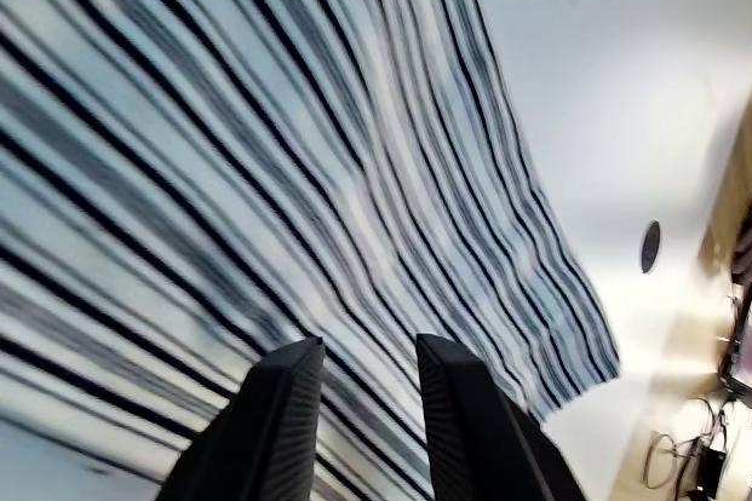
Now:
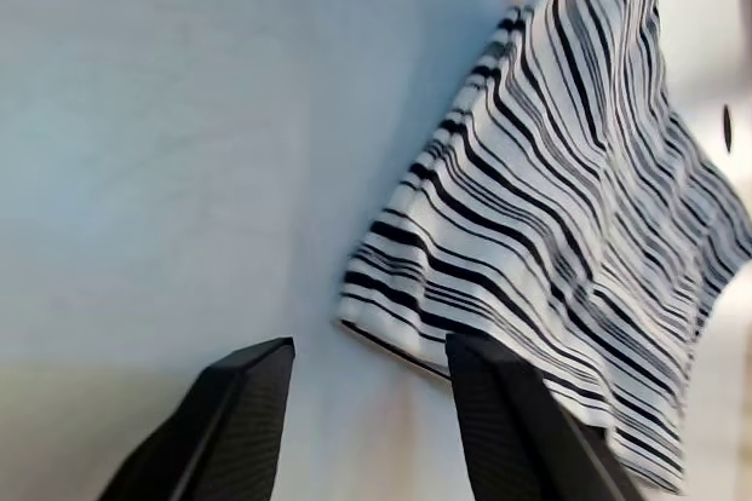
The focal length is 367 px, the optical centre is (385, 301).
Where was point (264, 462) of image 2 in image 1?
on the gripper
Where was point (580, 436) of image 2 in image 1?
on the gripper
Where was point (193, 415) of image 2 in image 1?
on the gripper
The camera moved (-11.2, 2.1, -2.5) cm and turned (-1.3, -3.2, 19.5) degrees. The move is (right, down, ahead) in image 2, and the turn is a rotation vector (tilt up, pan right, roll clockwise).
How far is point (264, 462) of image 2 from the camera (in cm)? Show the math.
Same point in image 1: it moves with the camera, so can't triangulate
Depth by eye ≈ 7.8 cm
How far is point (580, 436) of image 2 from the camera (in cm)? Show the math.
Same point in image 1: it moves with the camera, so can't triangulate
Depth by eye ≈ 6.1 cm
